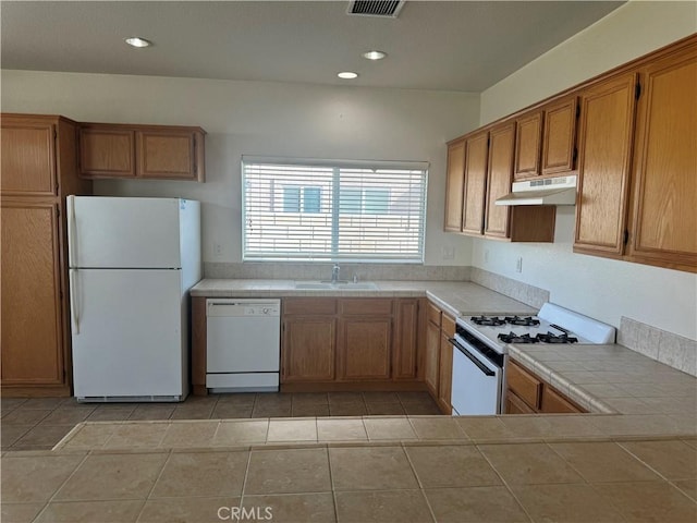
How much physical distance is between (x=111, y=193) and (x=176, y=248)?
108 centimetres

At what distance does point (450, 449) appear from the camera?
48.4 inches

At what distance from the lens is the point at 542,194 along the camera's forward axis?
2.63 metres

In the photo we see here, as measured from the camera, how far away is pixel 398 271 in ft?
14.9

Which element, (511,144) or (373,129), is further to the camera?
(373,129)

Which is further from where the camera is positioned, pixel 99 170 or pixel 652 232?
pixel 99 170

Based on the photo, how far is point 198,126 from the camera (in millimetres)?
4062

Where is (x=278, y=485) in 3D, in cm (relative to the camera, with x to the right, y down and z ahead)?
(-16, 51, 105)

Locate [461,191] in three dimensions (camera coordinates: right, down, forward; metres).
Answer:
(0.97, -0.60, 3.99)

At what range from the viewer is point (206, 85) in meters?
4.14

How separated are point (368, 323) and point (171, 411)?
5.63 ft

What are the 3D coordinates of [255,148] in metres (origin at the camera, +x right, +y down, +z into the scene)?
(-0.86, -1.04, 4.27)

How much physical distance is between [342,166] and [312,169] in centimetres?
29

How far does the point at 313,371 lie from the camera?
3.97 metres

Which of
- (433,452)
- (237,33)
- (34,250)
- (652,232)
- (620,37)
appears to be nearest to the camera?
(433,452)

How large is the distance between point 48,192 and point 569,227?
3779 millimetres

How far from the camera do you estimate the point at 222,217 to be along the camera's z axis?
432 cm

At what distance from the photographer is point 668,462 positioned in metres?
1.21

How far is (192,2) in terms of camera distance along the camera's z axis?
253 centimetres

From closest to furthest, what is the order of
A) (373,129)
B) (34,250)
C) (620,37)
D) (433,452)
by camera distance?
1. (433,452)
2. (620,37)
3. (34,250)
4. (373,129)

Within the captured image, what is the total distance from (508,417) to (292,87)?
358 cm

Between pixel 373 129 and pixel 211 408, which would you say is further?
pixel 373 129

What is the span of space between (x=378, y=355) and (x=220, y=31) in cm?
273
